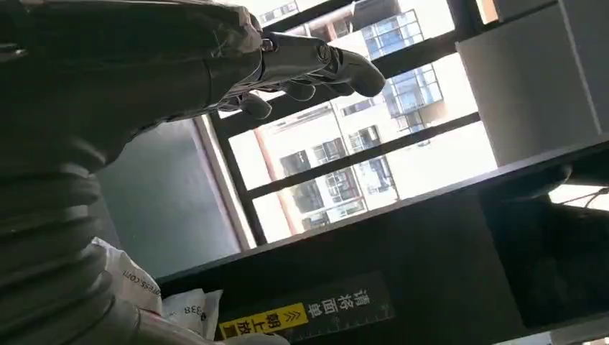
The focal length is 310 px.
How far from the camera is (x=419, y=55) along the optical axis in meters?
2.233

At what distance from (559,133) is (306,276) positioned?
7.221 ft

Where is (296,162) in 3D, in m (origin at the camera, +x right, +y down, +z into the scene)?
(-0.097, -0.085, 2.449)

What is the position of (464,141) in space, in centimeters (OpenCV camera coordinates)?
(114.5, -23.7, 224.6)

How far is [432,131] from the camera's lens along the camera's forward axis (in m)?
2.277

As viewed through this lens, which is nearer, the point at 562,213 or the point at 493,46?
the point at 562,213

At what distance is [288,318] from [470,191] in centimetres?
20.4

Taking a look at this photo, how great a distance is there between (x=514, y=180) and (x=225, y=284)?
283 millimetres

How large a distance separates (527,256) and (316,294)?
18.7 cm

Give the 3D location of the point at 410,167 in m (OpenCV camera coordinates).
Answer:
(0.771, -0.048, 2.322)

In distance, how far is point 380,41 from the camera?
229.5cm

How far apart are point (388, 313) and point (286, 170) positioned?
7.209ft

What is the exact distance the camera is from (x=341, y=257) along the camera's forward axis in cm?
28.4

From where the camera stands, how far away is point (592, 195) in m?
0.254

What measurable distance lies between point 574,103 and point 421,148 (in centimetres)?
92.0

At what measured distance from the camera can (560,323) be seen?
257mm

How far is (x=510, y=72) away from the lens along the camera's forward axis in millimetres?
1915

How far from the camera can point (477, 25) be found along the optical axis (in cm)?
207.5

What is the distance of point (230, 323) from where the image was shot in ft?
0.996

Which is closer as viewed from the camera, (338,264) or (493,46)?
(338,264)

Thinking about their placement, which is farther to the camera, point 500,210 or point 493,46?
point 493,46
